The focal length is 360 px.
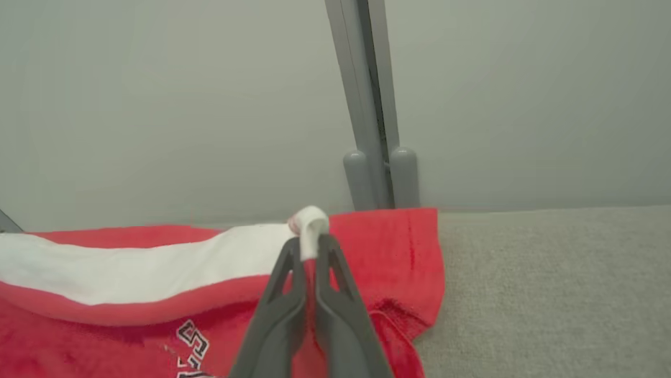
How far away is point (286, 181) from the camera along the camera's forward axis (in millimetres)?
630

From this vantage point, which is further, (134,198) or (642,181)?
(134,198)

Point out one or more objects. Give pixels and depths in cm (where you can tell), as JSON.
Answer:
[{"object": "grey post", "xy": [363, 70], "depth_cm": 49.4}, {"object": "garment", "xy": [61, 344]}]

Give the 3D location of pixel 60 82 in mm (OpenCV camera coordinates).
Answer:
(-468, -183, 569)

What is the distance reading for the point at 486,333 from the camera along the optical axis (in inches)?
6.65

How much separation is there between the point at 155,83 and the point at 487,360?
0.576 m

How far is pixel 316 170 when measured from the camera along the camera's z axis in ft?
1.977

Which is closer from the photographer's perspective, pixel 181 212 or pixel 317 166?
pixel 317 166

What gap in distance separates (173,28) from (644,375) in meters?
0.571

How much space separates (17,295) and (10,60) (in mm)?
605

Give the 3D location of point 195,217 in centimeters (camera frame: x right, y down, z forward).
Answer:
(-29.7, 6.0, 72.3)

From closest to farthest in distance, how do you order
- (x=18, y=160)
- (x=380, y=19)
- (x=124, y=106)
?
(x=380, y=19) → (x=124, y=106) → (x=18, y=160)

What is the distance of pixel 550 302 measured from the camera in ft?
0.582

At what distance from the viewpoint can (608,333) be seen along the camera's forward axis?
0.523ft

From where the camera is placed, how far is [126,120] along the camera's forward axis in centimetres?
59.9

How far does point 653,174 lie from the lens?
498 mm

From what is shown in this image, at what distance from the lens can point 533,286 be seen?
0.615ft

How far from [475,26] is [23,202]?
104.2 cm
